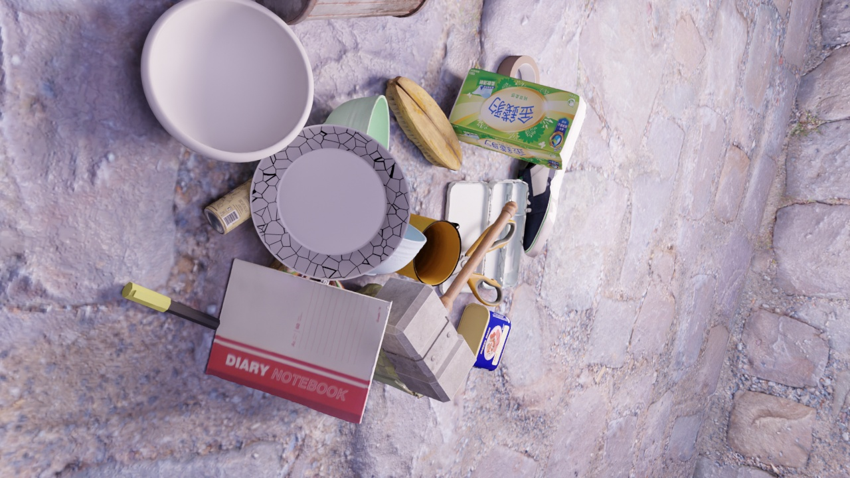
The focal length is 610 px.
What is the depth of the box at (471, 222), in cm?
109.3
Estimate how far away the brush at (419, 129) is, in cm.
93.1
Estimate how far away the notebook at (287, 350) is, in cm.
74.1
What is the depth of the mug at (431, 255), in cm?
93.7
